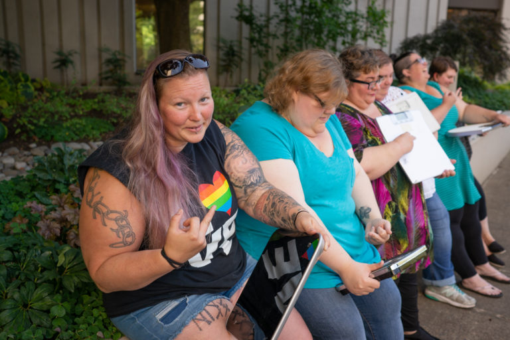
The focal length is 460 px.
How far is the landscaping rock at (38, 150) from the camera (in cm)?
465.2
